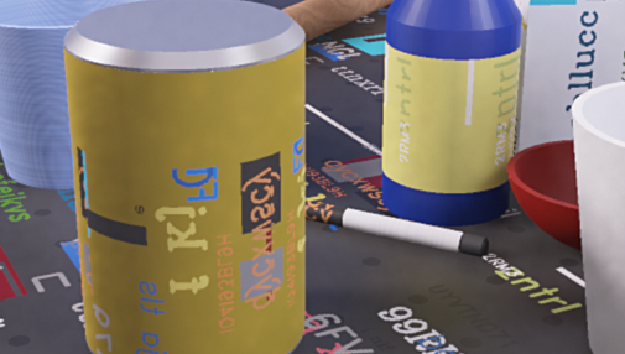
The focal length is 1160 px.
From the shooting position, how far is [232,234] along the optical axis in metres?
0.34

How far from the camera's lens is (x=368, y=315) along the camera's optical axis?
41.0 centimetres

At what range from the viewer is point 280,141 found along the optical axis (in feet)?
1.13

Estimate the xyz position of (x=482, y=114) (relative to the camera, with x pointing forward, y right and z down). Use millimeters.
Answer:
(463, 68, -25)

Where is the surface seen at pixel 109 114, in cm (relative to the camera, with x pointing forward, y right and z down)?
(33.2, -5.8, -1.8)

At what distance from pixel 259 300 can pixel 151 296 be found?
1.31 inches

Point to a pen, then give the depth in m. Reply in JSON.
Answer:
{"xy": [397, 229], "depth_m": 0.463}

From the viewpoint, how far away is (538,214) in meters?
0.45

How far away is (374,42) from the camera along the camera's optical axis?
2.438 feet

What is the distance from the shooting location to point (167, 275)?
0.34 metres

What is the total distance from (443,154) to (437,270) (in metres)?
0.05

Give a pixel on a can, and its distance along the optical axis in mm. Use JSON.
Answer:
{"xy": [189, 187], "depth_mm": 335}

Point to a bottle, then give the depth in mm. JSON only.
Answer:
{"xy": [451, 81], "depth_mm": 456}

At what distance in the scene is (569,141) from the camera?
1.625ft

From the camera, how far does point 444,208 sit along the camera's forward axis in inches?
18.78
